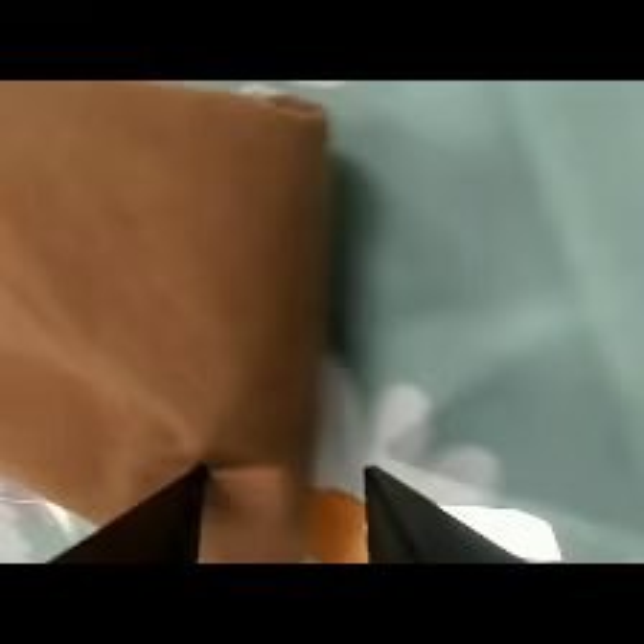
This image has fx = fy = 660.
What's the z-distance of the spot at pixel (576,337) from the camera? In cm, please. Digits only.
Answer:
13.0
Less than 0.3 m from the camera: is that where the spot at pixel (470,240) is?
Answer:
yes
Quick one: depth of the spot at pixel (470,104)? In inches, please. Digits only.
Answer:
4.9
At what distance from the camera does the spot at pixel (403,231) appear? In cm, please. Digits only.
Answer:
14.7
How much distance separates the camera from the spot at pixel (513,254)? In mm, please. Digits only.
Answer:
132
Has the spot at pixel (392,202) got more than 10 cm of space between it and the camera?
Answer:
yes
